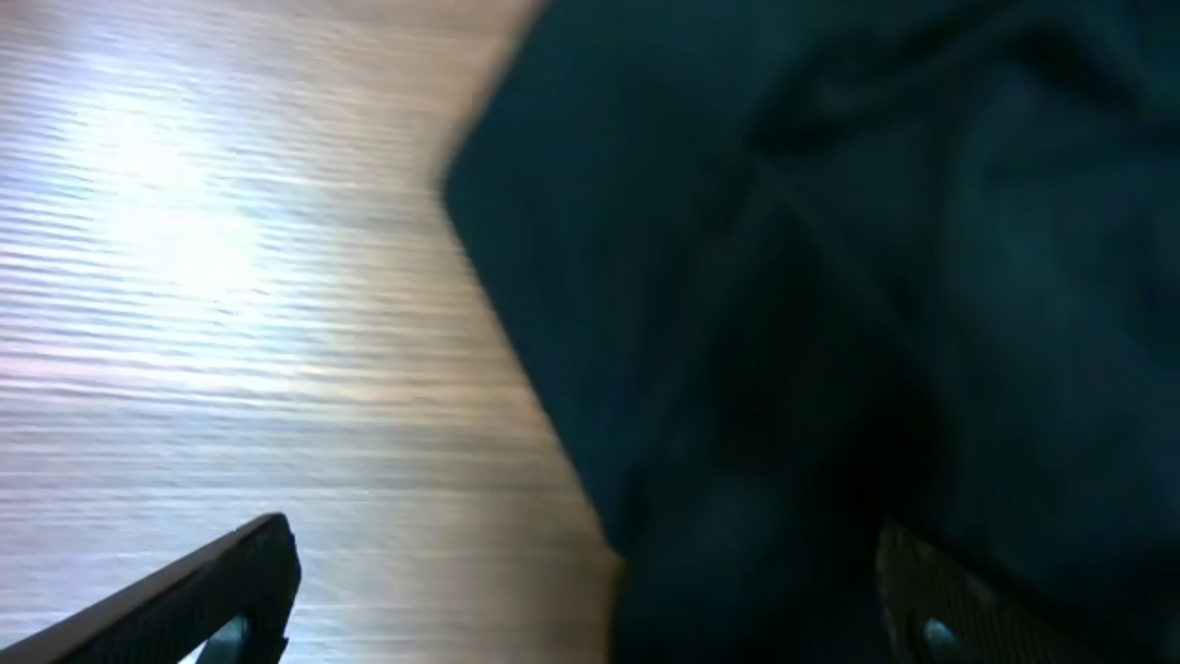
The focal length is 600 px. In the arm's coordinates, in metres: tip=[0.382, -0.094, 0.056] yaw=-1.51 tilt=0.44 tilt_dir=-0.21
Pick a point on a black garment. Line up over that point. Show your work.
Black garment: at (867, 277)
Going straight down, the gripper lands at: (555, 449)
Error right in the image ≈ 0.089 m
Error up in the image ≈ 0.049 m
Image right, in the arm's axes = (cos(yaw), sin(yaw)) = (cos(-1.51), sin(-1.51)) = (0.061, -0.998)
Image up, in the arm's axes = (-sin(yaw), cos(yaw)) = (0.998, 0.061)
Move = error right · image right + error up · image up = 0.089 · (0.061, -0.998) + 0.049 · (0.998, 0.061) = (0.054, -0.086) m
Goal = tip + move = (0.382, -0.094) + (0.054, -0.086) = (0.436, -0.180) m
Length of the move = √(0.054² + (-0.086)²) = 0.102 m
Lined up before moving (within 0.02 m)? 0.102 ≥ 0.02, so no
